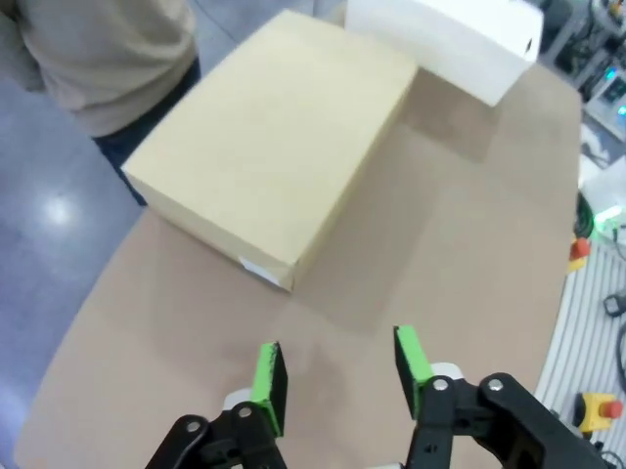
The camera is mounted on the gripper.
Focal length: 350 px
viewer distance to the point at <306, 439> (cm) ... 37.5
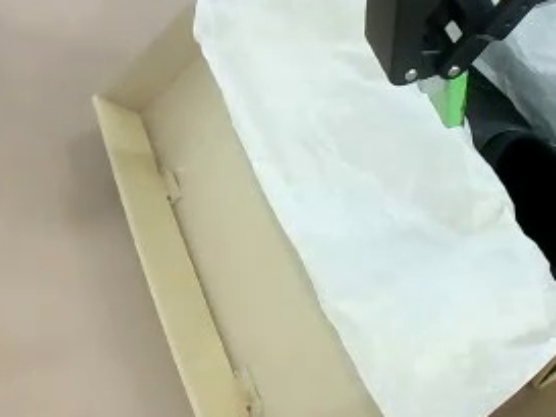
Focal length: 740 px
viewer distance to the point at <62, 33> (cm) ... 66.8
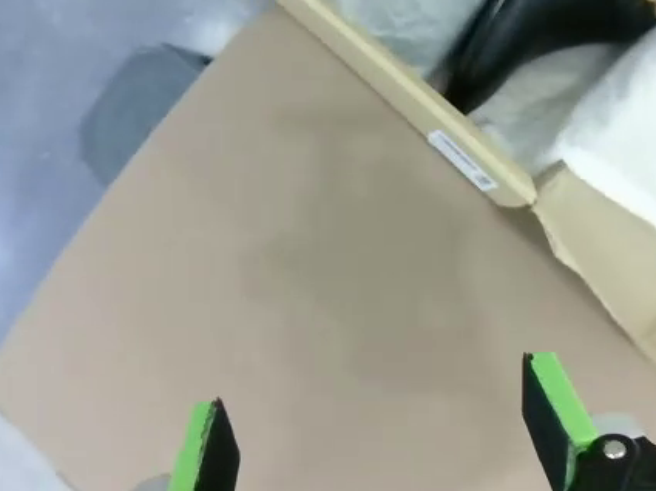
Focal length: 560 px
viewer distance to the point at <10, 161> (cm) ... 131.5
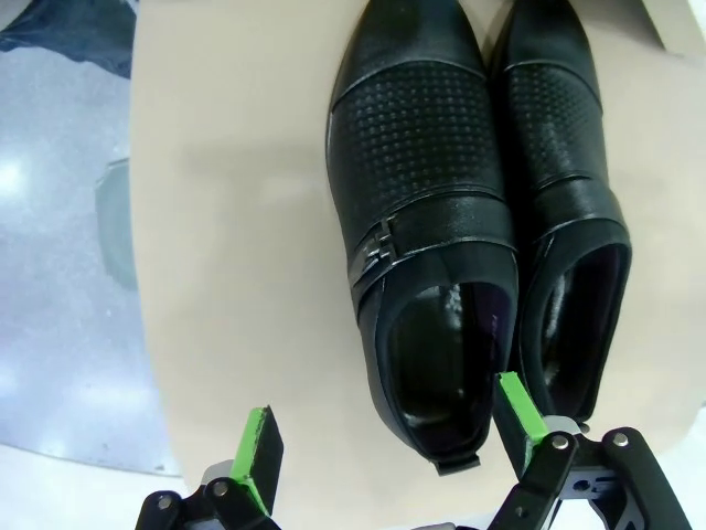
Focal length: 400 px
viewer distance to the point at <675, 210> (cm) ... 26.8
